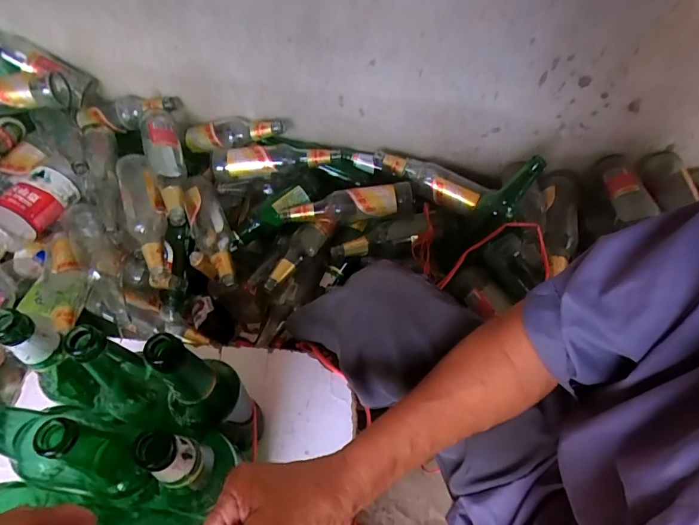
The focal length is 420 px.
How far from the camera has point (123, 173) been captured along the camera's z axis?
0.80 m

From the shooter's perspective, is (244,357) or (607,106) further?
(607,106)

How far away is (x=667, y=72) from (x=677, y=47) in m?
0.04

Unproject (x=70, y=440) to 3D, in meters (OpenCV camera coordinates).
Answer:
(-0.203, 0.130, 0.305)

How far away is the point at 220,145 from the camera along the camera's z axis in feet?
2.79

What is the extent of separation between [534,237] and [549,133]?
0.25 metres

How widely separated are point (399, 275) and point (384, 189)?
0.39m

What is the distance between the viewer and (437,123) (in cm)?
81.2

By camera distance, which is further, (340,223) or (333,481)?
(340,223)

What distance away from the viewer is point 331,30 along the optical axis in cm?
65.3

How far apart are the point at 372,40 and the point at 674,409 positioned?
586 millimetres

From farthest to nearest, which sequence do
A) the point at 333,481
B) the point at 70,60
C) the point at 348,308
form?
1. the point at 70,60
2. the point at 348,308
3. the point at 333,481

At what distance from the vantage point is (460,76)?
0.74 meters

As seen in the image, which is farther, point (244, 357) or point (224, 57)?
point (224, 57)

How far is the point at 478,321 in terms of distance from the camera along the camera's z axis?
0.43 meters

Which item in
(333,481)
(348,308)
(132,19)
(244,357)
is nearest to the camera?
(333,481)

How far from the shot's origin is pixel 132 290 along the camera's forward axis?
78.6 cm

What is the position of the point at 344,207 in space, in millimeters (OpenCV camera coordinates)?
(-10, -105, 807)

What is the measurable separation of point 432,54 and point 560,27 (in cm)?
19.8

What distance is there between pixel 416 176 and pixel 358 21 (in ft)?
1.13

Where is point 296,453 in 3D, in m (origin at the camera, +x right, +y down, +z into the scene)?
(-0.068, 0.241, 0.529)

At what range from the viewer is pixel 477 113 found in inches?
30.93

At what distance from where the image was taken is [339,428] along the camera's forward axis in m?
0.54
